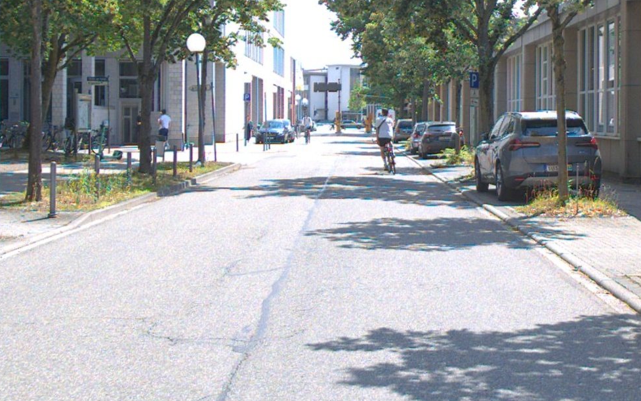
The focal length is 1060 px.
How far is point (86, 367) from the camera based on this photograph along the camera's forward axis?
6.81m

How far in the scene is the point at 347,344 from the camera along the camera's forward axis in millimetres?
7339

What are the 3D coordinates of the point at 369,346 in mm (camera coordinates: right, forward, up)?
(342, 7374, -952)

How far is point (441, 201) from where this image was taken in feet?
66.9

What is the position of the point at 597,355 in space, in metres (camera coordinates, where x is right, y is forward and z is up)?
(1.83, 7.00, -0.98)

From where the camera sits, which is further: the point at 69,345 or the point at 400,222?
the point at 400,222

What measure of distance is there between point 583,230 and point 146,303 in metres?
7.52

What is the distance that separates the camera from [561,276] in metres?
10.4

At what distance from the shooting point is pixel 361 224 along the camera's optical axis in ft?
51.3

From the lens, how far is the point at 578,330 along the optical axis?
779 cm

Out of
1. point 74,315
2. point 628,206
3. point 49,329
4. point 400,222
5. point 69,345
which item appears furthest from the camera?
point 628,206

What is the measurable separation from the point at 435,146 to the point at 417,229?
28533 mm

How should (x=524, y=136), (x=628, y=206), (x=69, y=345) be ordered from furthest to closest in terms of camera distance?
(x=524, y=136)
(x=628, y=206)
(x=69, y=345)

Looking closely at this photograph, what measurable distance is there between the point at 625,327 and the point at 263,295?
10.3 feet

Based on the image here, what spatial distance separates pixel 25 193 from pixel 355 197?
6.33 meters

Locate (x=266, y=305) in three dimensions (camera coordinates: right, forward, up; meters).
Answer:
(-0.44, 8.85, -0.82)

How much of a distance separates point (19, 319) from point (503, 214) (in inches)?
393

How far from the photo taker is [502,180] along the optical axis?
2049cm

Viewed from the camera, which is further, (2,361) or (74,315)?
(74,315)

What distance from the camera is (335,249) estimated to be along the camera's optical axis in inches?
495

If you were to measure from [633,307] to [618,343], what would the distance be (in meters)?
1.56

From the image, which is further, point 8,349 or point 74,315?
point 74,315

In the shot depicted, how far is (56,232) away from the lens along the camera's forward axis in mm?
14623
